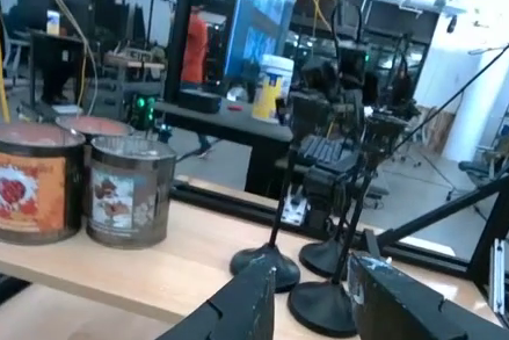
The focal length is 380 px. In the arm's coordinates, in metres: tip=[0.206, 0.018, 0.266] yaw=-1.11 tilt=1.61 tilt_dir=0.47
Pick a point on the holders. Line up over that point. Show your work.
Holders: pixel (324, 306)
Where the gripper would land: below the picture
Error right in the picture ~ 0.057 m
Error up in the picture ~ 0.164 m
Picture right, in the arm's axes = (cos(yaw), sin(yaw)) = (cos(-1.11), sin(-1.11)) = (0.445, -0.896)
Picture up, in the arm's axes = (-sin(yaw), cos(yaw)) = (0.896, 0.445)
Move = error right * picture right + error up * picture up = 0.057 * (0.445, -0.896) + 0.164 * (0.896, 0.445) = (0.172, 0.022) m
Goal = tip + move = (0.206, 0.018) + (0.172, 0.022) = (0.378, 0.040) m
Length of the move = sqrt(0.172**2 + 0.022**2) = 0.173 m
Already lined up (within 0.02 m)? 0.173 >= 0.02, so no
